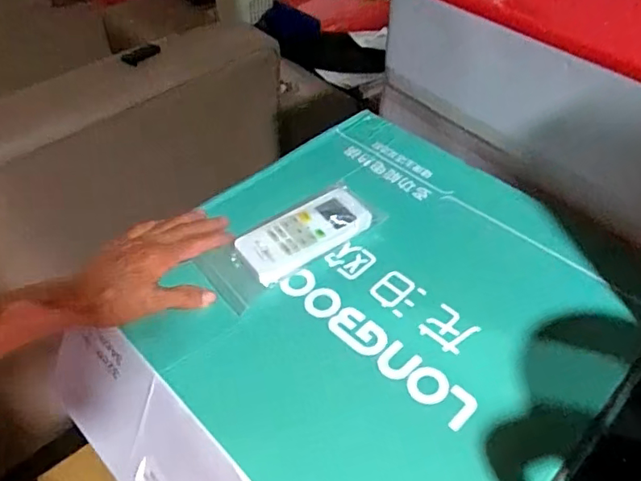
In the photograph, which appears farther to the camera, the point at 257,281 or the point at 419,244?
the point at 419,244

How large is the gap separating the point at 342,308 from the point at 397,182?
17.5cm

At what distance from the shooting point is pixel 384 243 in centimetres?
54.2

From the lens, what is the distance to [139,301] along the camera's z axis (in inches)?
17.77

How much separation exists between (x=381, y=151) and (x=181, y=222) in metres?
0.24

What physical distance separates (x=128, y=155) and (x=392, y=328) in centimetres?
101.3

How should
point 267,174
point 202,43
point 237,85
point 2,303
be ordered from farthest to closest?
point 237,85 → point 202,43 → point 267,174 → point 2,303

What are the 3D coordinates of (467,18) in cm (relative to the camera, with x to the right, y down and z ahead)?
(14.7, -22.3, 55.6)

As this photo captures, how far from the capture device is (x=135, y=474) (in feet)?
1.51

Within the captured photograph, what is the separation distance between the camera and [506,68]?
583 mm

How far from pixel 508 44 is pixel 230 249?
34.8cm

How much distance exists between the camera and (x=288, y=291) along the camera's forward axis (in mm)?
496

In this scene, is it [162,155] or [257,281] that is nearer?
[257,281]

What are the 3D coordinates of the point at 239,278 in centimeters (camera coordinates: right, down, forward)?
(-7.3, 3.4, 48.9)

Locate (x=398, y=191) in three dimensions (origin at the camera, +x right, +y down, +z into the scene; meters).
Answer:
(0.083, -0.052, 0.587)

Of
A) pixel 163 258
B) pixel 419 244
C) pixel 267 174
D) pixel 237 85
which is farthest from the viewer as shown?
pixel 237 85

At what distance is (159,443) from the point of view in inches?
17.19

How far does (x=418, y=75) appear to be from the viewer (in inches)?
24.77

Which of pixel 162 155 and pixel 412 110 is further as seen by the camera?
pixel 162 155

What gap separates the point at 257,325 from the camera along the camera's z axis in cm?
47.5

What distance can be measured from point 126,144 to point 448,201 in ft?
3.02

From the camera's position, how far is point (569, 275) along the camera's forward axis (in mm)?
507

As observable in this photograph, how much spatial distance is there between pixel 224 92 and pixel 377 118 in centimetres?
70.6
